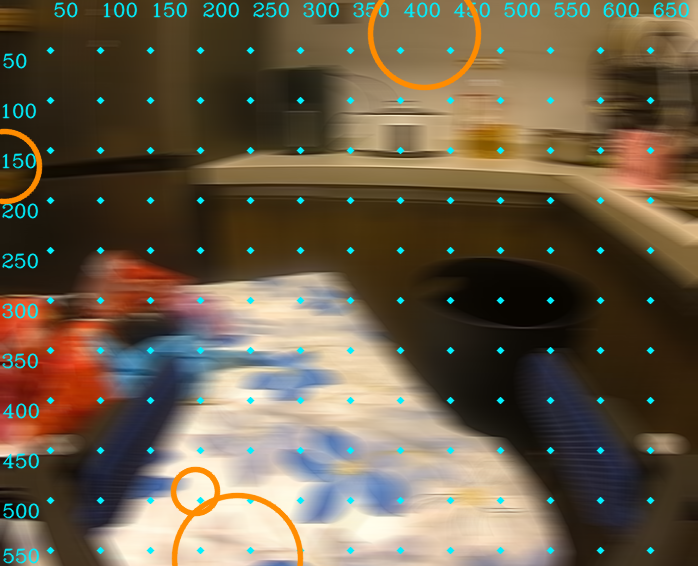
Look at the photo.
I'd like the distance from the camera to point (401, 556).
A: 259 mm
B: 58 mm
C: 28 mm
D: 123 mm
A
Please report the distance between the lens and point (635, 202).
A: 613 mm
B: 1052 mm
A
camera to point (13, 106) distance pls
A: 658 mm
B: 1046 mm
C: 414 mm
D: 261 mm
B
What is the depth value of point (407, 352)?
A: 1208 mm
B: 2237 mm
A
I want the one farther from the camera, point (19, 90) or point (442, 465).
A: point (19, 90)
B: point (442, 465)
A
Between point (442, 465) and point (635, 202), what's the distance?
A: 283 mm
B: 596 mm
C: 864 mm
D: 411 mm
B
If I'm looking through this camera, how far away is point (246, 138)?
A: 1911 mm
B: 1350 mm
B
